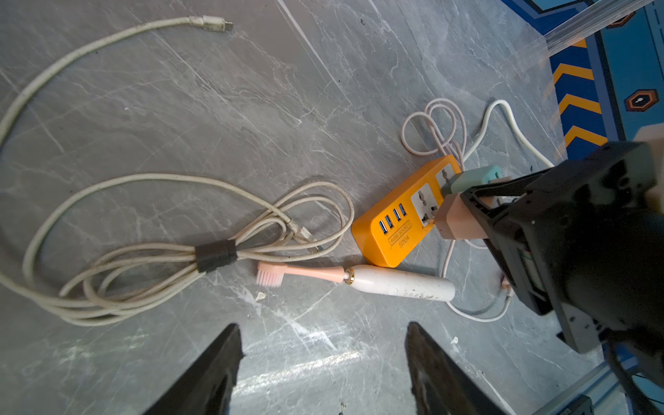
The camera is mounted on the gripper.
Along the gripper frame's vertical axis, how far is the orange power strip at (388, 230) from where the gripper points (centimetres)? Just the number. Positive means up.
-3.3
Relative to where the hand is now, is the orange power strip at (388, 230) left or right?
right
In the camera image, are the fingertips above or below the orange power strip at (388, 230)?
Below
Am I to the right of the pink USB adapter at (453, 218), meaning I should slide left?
No
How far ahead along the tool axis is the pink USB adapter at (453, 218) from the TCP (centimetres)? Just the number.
12.8
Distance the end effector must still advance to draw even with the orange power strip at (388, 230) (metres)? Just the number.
0.124
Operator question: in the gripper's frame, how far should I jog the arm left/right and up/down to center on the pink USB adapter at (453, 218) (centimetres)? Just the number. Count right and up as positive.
12.3, -2.3
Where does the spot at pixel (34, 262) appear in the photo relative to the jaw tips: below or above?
Above
